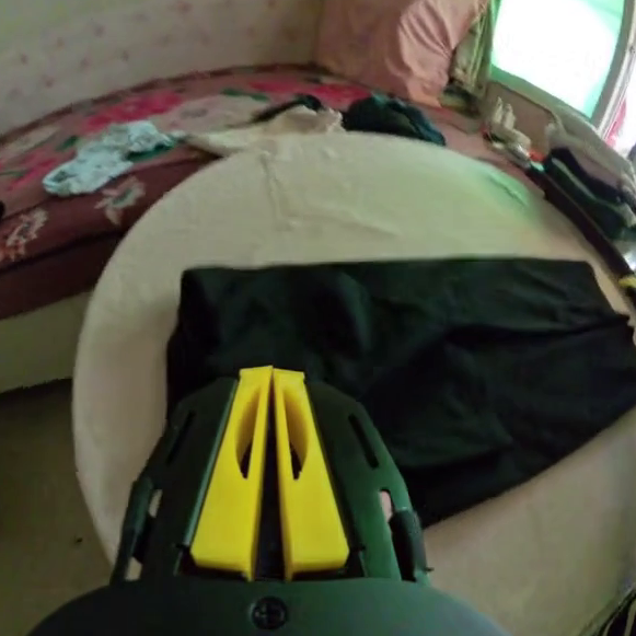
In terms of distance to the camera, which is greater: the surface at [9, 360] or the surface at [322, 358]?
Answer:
the surface at [9, 360]
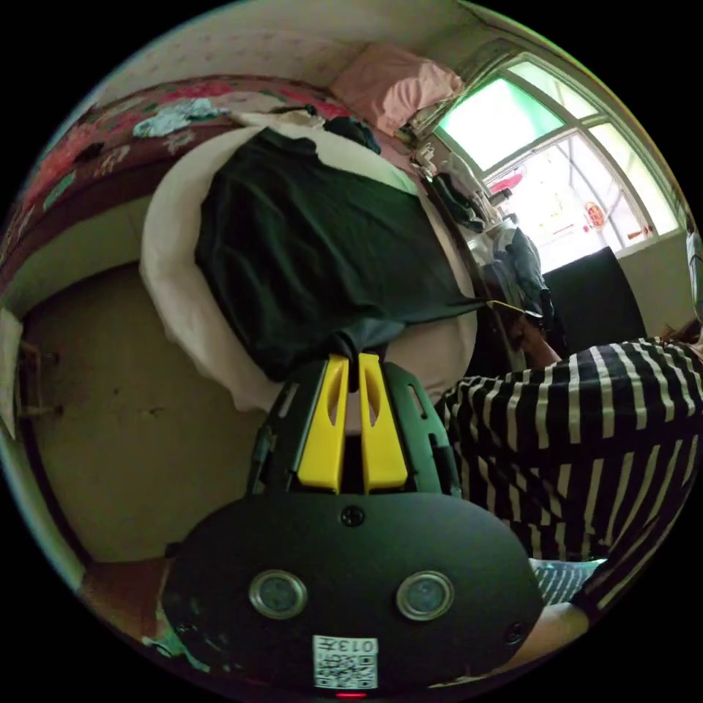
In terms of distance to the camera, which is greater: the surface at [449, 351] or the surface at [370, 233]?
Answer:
the surface at [449, 351]
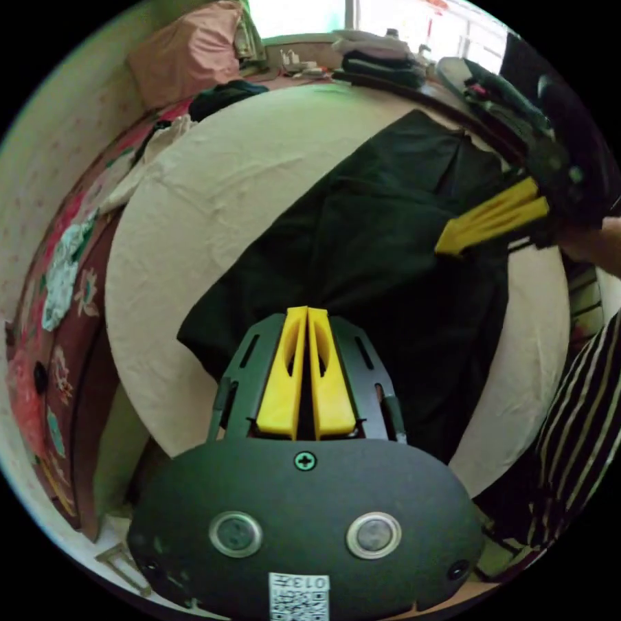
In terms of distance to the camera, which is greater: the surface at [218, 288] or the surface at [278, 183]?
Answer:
the surface at [278, 183]
